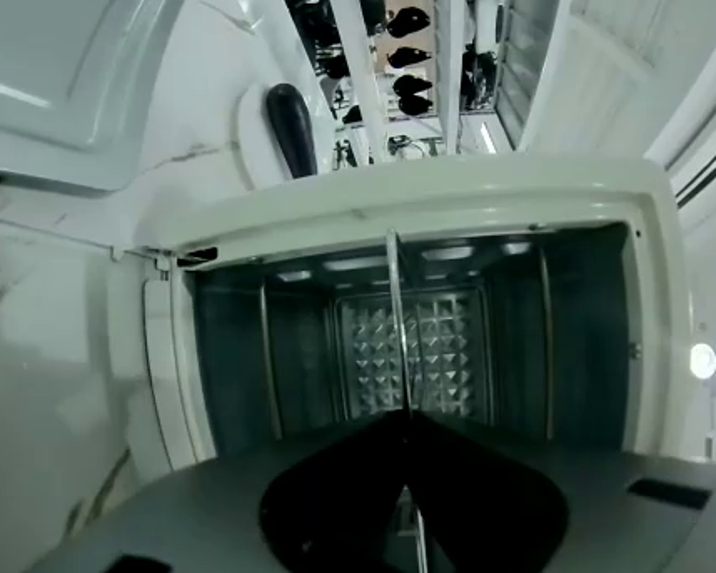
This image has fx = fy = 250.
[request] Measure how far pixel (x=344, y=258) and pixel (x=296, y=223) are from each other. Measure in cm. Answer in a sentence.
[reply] The segment joining pixel (x=344, y=258) and pixel (x=296, y=223) has a length of 3.8 centimeters.
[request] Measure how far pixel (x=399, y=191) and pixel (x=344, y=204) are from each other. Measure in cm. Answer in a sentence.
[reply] The segment joining pixel (x=399, y=191) and pixel (x=344, y=204) has a length of 2.1 centimeters.
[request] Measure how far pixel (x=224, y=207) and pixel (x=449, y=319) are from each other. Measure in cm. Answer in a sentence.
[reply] The segment joining pixel (x=224, y=207) and pixel (x=449, y=319) has a length of 27.7 centimeters.
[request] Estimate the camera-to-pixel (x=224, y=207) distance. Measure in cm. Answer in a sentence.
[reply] From the viewpoint of this photo, pixel (x=224, y=207) is 10.6 centimeters away.
